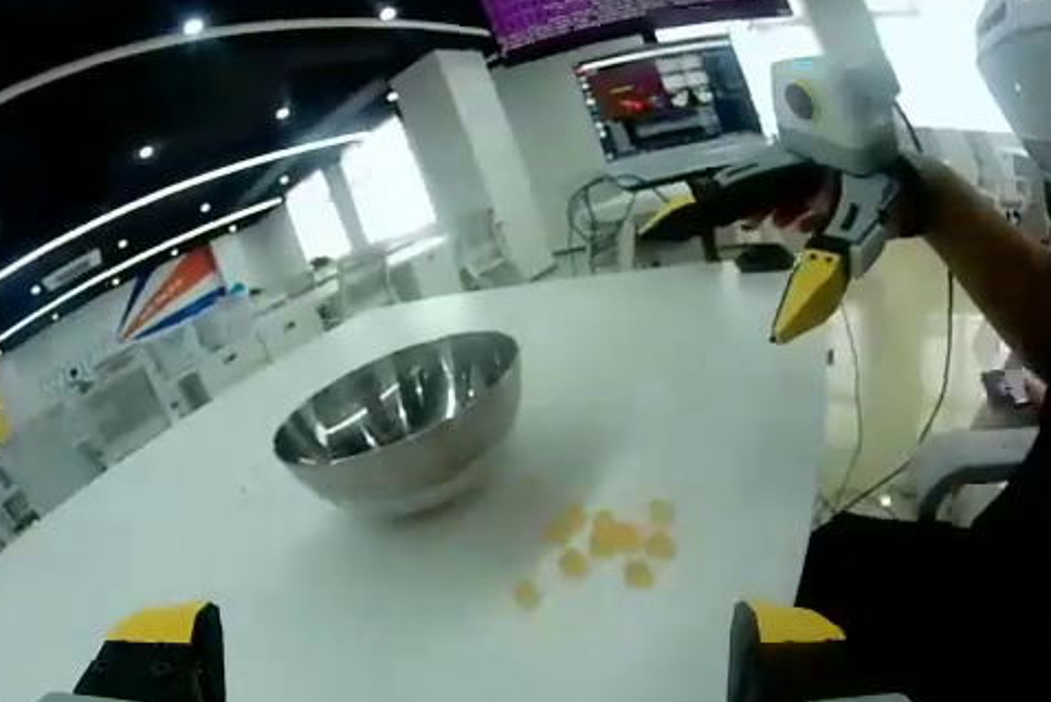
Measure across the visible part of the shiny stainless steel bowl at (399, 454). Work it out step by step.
Actual span ≈ 15.8 cm
Edge pixels: (304, 483), (520, 375)
Span in pixels = √((520 − 304)² + (483 − 375)²) = 241 px
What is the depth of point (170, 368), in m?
2.041
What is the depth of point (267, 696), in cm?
21.1
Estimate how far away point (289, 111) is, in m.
3.828
